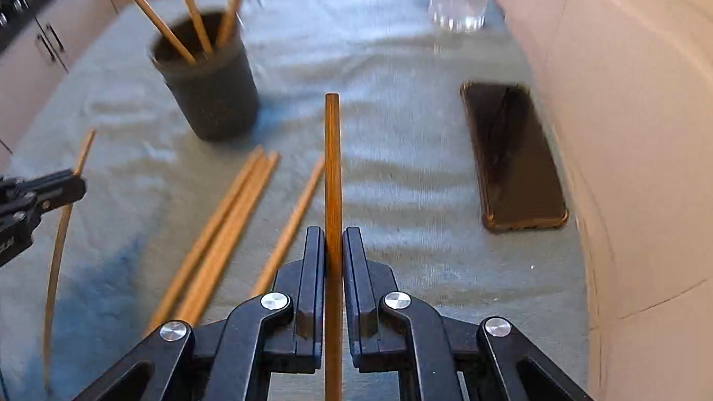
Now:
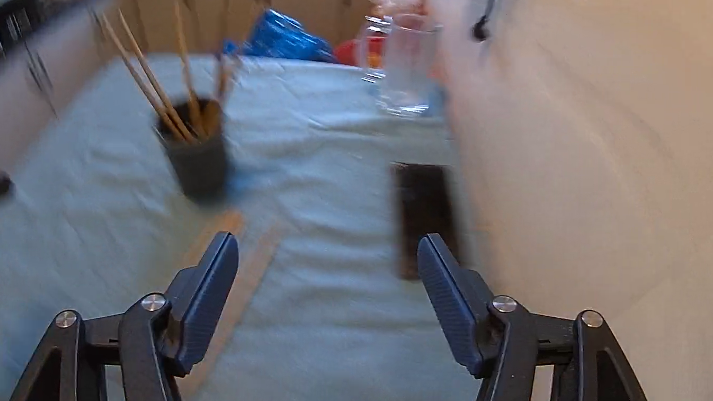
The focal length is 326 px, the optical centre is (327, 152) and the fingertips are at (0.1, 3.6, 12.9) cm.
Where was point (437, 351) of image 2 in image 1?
[532, 329]
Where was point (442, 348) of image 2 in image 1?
[541, 325]
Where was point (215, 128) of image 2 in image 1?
[226, 43]
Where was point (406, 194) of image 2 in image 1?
[476, 119]
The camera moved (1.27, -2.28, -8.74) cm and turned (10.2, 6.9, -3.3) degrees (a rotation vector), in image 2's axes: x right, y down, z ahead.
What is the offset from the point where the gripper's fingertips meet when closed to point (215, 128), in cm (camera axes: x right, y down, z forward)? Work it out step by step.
Match in image 1: (226, 43)
Lens distortion: too large to triangulate
Depth ≈ 32.0 cm
Right of the camera ≈ -11.4 cm
Down from the camera ≈ -2.4 cm
Offset = (right, down, depth) - fingertips = (-11.4, -2.4, 32.0) - (0.1, 3.6, 12.9) = (-11.5, -6.0, 19.1) cm
Between the fingers? no
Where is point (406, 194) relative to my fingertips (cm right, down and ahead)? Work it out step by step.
Match in image 1: (476, 119)
Lens distortion: too large to triangulate
Depth ≈ 38.2 cm
Right of the camera ≈ 9.5 cm
Down from the camera ≈ 5.1 cm
Offset = (right, down, depth) - fingertips = (9.5, 5.1, 38.2) - (0.1, 3.6, 12.9) = (9.4, 1.5, 25.3) cm
Between the fingers? no
